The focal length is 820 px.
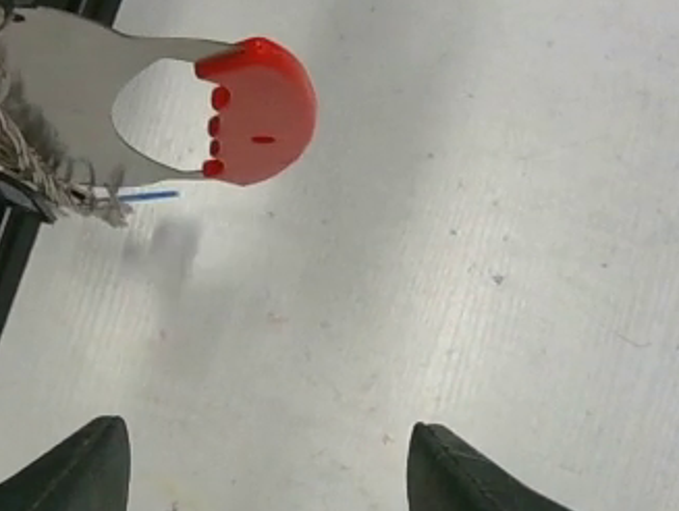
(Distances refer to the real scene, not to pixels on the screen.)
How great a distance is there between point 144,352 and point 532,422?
0.188 metres

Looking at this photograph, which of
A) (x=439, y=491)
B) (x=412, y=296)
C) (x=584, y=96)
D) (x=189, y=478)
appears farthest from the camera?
(x=584, y=96)

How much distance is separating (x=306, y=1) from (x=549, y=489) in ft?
0.883

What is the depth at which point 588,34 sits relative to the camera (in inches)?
17.02

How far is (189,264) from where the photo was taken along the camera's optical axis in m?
0.397

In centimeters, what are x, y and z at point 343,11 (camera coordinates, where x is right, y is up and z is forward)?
(0.1, 12.2, 42.9)

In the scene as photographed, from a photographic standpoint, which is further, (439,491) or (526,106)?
(526,106)

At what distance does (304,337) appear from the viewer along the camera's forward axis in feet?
1.287

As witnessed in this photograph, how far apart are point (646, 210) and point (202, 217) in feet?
0.713

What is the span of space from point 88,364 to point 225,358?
66mm

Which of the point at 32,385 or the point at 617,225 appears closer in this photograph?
the point at 32,385

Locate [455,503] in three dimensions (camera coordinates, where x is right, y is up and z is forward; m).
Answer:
(0.016, -0.034, 0.112)

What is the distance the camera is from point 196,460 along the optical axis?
1.237ft

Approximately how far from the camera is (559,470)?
1.261 ft

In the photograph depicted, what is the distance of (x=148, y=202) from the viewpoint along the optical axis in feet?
1.323

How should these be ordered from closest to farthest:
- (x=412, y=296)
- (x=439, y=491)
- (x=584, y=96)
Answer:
1. (x=439, y=491)
2. (x=412, y=296)
3. (x=584, y=96)

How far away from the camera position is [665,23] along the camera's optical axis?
1.427 ft

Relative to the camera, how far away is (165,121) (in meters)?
0.413

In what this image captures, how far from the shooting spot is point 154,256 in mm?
398

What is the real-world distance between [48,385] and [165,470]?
0.070 metres

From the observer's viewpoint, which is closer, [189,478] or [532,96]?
[189,478]

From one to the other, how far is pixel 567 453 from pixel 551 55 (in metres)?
0.198

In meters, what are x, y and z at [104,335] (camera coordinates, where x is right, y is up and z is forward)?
(-0.114, -0.039, 0.388)
